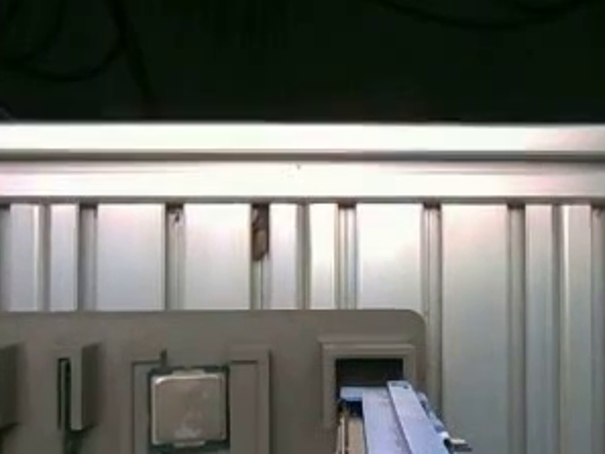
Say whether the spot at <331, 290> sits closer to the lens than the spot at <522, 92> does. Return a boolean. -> true
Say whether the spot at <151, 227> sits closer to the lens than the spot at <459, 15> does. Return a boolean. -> true
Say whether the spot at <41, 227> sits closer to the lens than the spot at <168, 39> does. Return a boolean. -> true
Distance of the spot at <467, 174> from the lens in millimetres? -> 378
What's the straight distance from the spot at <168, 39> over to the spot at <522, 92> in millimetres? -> 546
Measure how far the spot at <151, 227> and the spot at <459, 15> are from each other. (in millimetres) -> 970
